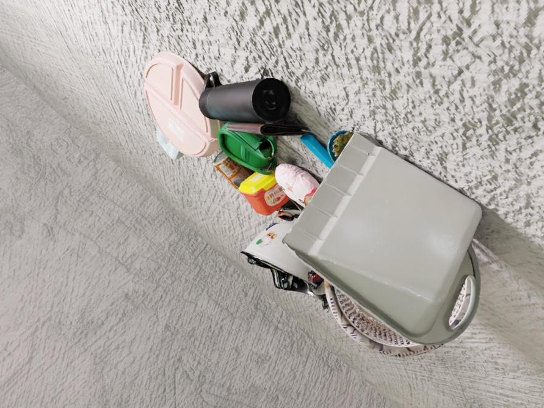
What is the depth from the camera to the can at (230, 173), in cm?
135.0
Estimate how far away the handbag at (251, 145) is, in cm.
108.7
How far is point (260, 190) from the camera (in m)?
1.27
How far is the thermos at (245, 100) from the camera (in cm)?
94.9
